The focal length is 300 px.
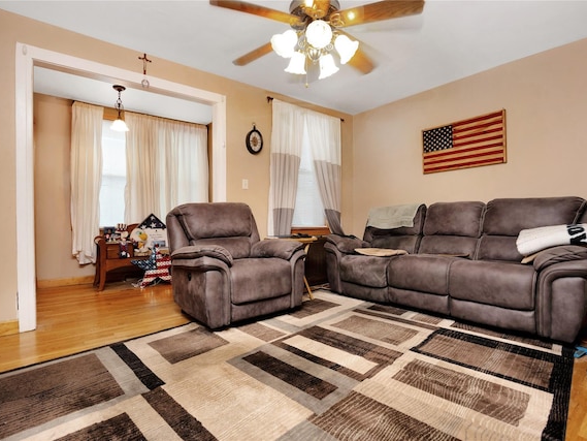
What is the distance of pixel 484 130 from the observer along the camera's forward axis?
132 inches

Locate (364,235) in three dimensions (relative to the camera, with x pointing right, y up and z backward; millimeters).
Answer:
(938, -203, -3921)

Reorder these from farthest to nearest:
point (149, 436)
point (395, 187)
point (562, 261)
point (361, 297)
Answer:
point (395, 187), point (361, 297), point (562, 261), point (149, 436)

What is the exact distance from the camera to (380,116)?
448 cm

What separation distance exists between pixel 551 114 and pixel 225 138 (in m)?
3.41

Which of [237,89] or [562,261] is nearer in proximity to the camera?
[562,261]

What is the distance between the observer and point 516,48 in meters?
2.87

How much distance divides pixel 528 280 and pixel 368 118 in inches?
131

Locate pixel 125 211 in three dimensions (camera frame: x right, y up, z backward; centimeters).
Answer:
(-254, 14, -469)

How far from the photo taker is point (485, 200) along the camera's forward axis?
3375mm

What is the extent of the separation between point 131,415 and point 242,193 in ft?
8.76

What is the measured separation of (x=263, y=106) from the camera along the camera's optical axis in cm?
391

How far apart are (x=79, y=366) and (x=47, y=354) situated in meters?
0.37

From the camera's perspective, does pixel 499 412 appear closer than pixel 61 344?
Yes

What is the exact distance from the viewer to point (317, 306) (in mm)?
2965

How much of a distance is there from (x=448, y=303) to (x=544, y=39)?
2597 mm

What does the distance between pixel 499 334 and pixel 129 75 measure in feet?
12.8

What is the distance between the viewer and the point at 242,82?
3714 mm

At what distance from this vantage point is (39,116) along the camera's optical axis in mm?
4148

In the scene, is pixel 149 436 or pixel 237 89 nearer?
pixel 149 436

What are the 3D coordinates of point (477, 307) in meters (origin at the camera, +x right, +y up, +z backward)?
(1.44, -0.68, -2.31)

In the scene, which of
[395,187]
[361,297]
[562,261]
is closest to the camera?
[562,261]

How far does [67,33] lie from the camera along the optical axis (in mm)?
2710
